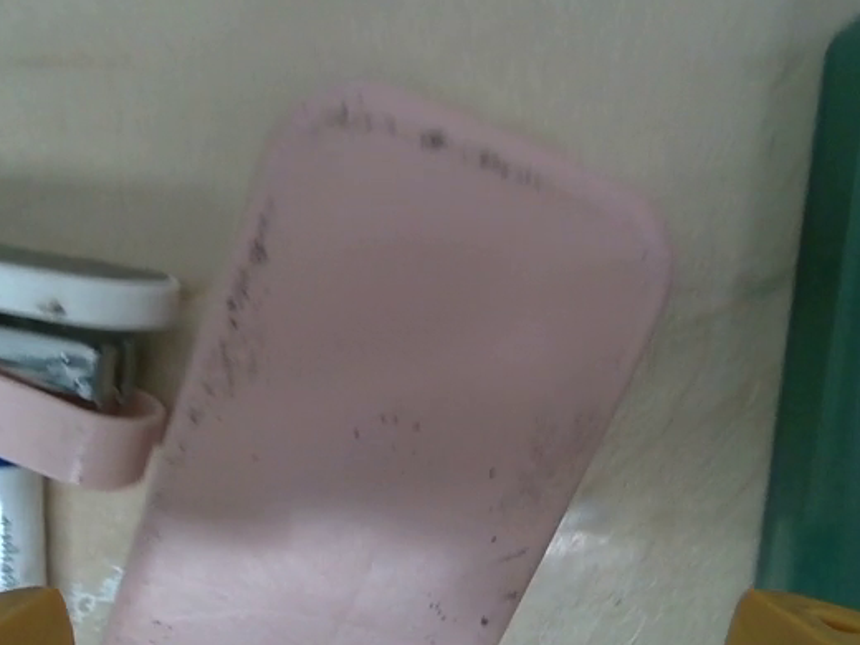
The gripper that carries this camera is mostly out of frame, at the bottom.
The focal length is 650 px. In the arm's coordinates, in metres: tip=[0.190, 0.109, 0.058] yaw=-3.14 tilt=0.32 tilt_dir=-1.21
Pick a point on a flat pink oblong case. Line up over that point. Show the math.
Flat pink oblong case: at (381, 473)
Spot straight below the gripper: (410, 567)
Gap right in the picture ≈ -0.005 m
Gap up in the picture ≈ 0.016 m
Picture right, in the arm's axes = (cos(yaw), sin(yaw)) = (cos(-3.14), sin(-3.14)) = (-1.000, -0.002)
Picture up, in the arm's axes = (-sin(yaw), cos(yaw)) = (0.002, -1.000)
Move = gap right × picture right + gap up × picture up = -0.005 × (-1.000, -0.002) + 0.016 × (0.002, -1.000) = (0.005, -0.016) m
Target = tip + move = (0.190, 0.109) + (0.005, -0.016) = (0.195, 0.093) m
Distance to move = √(0.005² + (-0.016)²) = 0.017 m
Already lined up (within 0.02 m)? 0.017 < 0.02, so yes
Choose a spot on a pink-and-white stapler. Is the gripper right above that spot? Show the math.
Pink-and-white stapler: at (17, 349)
Spot straight below the gripper: (410, 567)
Gap right in the picture ≈ -0.076 m
Gap up in the picture ≈ 0.035 m
Picture right, in the arm's axes = (cos(yaw), sin(yaw)) = (cos(-3.14), sin(-3.14)) = (-1.000, -0.002)
Picture up, in the arm's axes = (-sin(yaw), cos(yaw)) = (0.002, -1.000)
Move = gap right × picture right + gap up × picture up = -0.076 × (-1.000, -0.002) + 0.035 × (0.002, -1.000) = (0.076, -0.035) m
Target = tip + move = (0.190, 0.109) + (0.076, -0.035) = (0.266, 0.074) m
Distance to move = √(0.076² + (-0.035)²) = 0.084 m
Lined up (within 0.02 m)? 0.084 ≥ 0.02, so no
